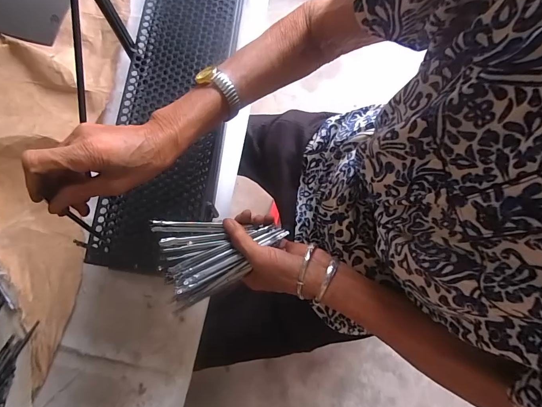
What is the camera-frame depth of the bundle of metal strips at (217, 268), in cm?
35.8
